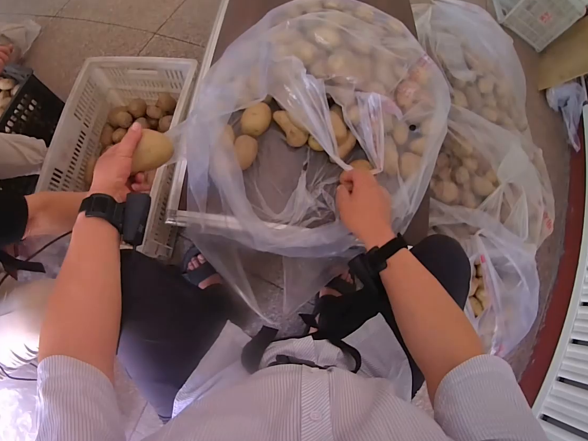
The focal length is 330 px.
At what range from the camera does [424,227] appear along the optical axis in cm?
68.2

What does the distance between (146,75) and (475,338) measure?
88.8 cm

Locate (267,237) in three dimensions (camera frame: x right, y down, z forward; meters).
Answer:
(-0.048, 0.031, 0.592)

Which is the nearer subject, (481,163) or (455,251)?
(455,251)

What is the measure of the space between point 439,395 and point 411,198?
390mm

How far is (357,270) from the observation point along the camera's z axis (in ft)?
1.712

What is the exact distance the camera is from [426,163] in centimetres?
63.2

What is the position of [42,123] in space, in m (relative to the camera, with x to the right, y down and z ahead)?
(-0.819, -0.363, 0.818)

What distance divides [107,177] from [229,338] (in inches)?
12.36

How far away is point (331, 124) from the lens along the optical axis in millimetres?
598

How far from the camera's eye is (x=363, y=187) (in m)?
0.535

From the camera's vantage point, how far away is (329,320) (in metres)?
0.739

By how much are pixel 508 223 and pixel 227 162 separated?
30.47 inches

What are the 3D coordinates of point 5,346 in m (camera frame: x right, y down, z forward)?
(-0.507, 0.215, 0.373)

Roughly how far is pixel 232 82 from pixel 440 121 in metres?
0.446

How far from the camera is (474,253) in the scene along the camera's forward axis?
2.652 feet

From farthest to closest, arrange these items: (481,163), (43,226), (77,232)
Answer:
(481,163) → (43,226) → (77,232)

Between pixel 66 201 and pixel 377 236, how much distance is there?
0.531 meters

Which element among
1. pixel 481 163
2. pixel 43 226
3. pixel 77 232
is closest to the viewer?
pixel 77 232

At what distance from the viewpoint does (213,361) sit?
452mm

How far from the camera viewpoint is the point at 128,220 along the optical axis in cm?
39.6
